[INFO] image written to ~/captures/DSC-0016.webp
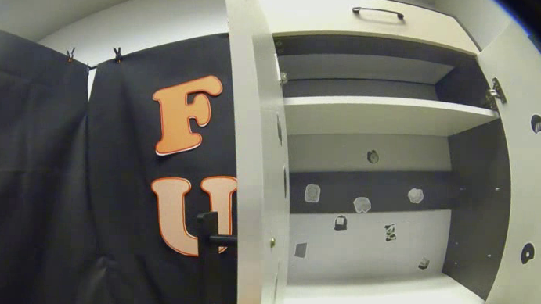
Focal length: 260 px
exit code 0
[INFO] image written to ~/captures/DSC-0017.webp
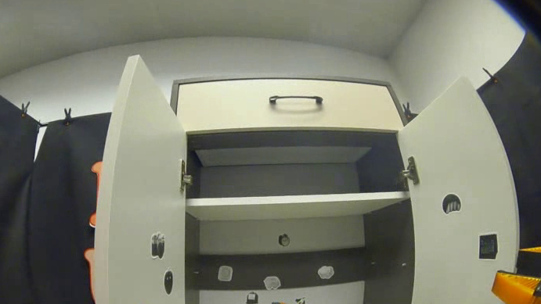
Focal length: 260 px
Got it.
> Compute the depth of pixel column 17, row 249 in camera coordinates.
41.4 cm.
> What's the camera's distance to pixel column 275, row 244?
49.2 cm.
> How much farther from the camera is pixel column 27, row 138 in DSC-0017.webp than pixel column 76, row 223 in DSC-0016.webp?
9.0 cm.
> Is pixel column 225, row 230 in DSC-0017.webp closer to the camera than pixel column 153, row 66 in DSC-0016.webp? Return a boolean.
True
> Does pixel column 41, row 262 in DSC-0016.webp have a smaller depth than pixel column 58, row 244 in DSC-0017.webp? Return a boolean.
True
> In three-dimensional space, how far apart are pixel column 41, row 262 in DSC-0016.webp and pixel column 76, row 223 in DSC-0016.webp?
18.0 cm.
